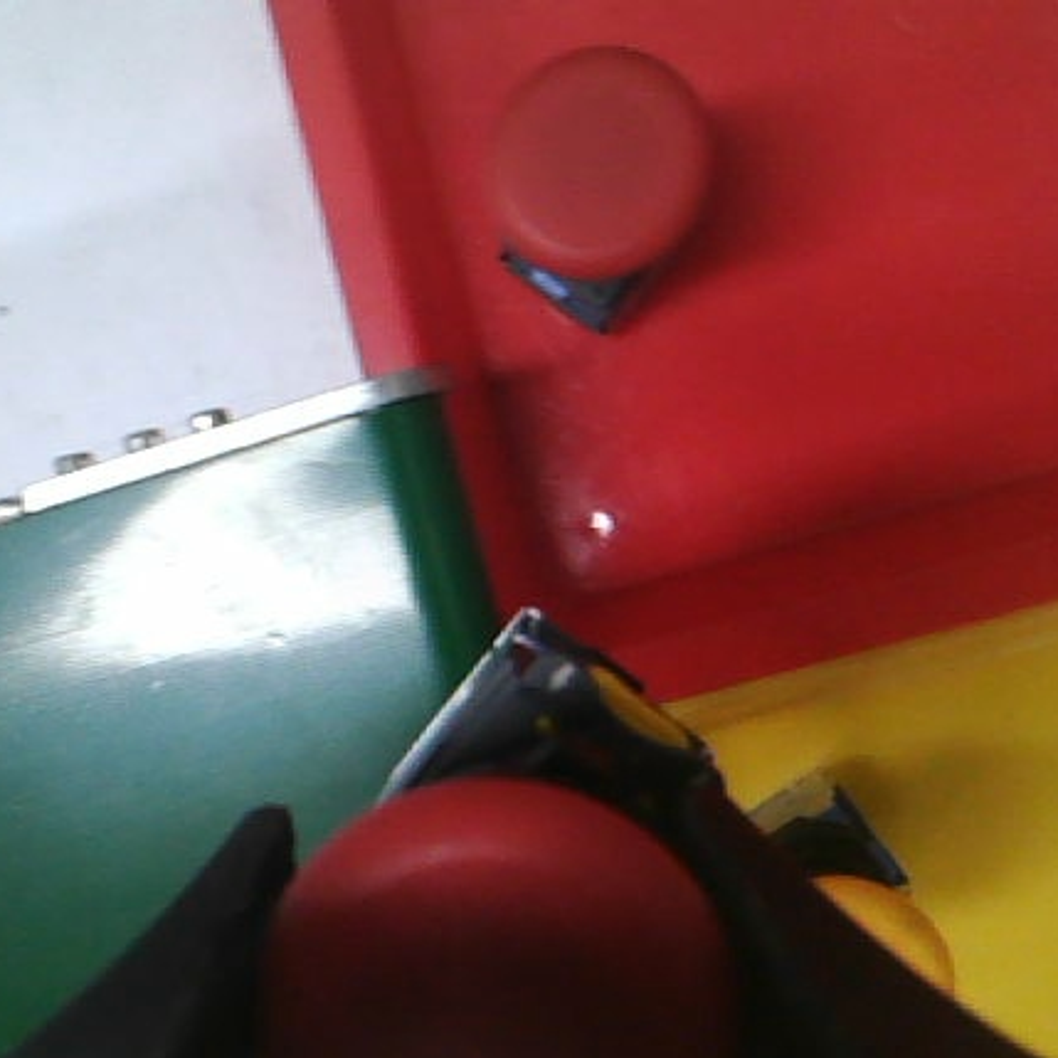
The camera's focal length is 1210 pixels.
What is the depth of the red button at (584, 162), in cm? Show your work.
Actual size ≈ 3.6 cm
Edges: (494, 162), (709, 162)
Size in pixels = 709 - 494 = 215 px
Depth = focal length · actual size / size in pixels = 1210 · 3.6 / 215 = 20.3 cm
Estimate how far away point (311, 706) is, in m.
0.22
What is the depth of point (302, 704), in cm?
22.4
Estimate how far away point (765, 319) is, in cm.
27.6
